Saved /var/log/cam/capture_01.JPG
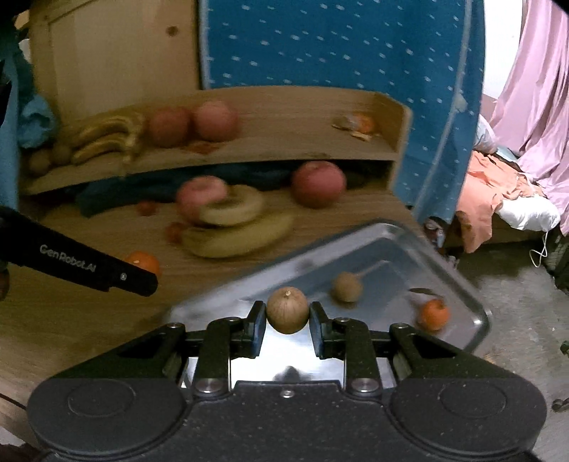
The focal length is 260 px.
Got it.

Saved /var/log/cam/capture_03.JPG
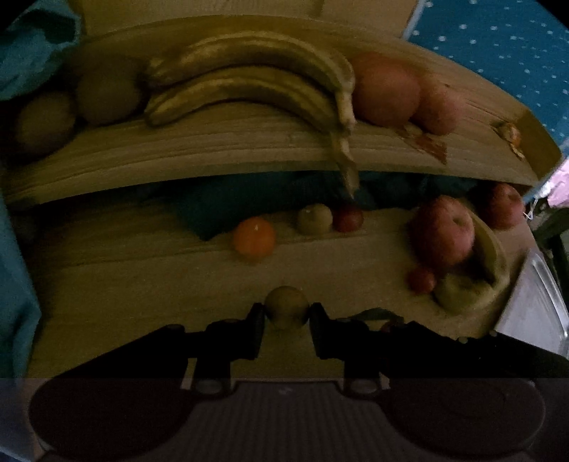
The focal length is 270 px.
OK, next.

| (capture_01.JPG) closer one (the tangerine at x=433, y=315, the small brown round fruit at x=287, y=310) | The small brown round fruit |
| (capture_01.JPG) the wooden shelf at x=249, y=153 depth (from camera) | 336 mm |
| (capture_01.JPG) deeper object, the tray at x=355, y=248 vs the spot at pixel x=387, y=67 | The spot at pixel x=387, y=67 |
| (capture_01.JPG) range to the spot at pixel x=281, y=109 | 391 mm |
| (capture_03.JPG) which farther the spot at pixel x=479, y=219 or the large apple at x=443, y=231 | The spot at pixel x=479, y=219 |
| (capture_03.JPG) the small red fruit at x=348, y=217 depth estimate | 219 mm |
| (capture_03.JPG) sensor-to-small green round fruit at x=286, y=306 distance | 157 mm |
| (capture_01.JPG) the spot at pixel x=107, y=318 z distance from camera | 222 mm |
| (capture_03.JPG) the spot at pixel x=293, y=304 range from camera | 158 mm |
